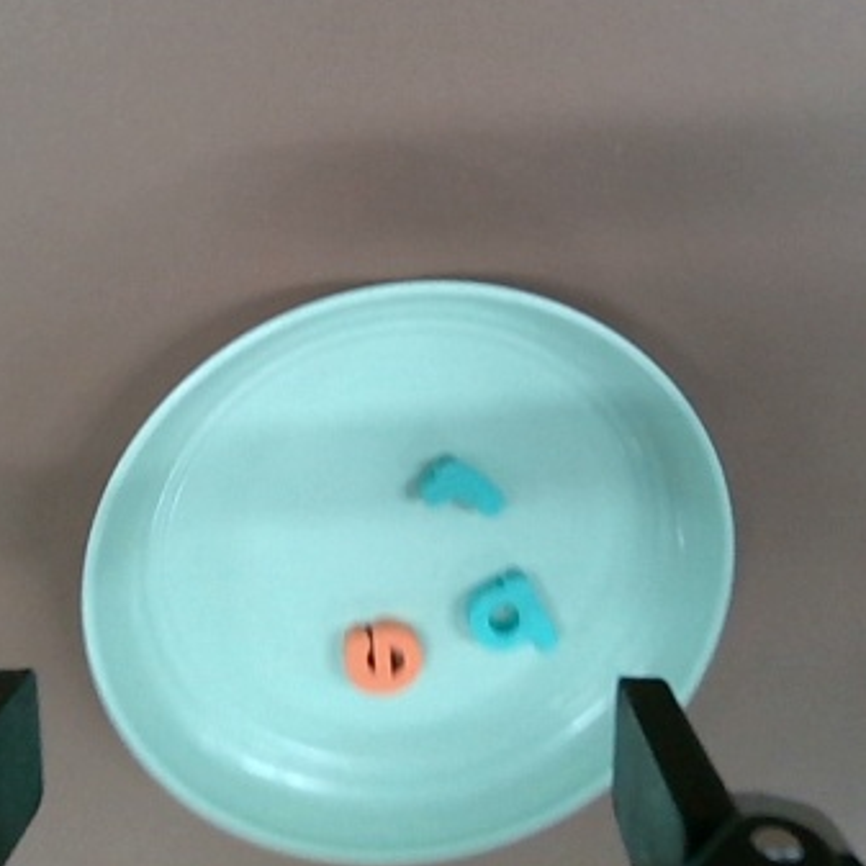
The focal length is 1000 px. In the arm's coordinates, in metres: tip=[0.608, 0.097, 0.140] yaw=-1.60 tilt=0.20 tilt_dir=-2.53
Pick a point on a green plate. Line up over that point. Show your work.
Green plate: pixel (191, 489)
Going straight down, the gripper lands at: (304, 411)
Error right in the image ≈ -0.034 m
Error up in the image ≈ -0.021 m
Image right, in the arm's axes = (cos(yaw), sin(yaw)) = (cos(-1.60), sin(-1.60)) = (-0.029, -1.000)
Image up, in the arm's axes = (-sin(yaw), cos(yaw)) = (1.000, -0.029)
Move = error right × image right + error up × image up = -0.034 × (-0.029, -1.000) + (-0.021) × (1.000, -0.029) = (-0.020, 0.035) m
Target = tip + move = (0.608, 0.097) + (-0.020, 0.035) = (0.588, 0.132) m
Distance to move = √((-0.020)² + 0.035²) = 0.040 m
Already lined up (within 0.02 m)? 0.040 ≥ 0.02, so no
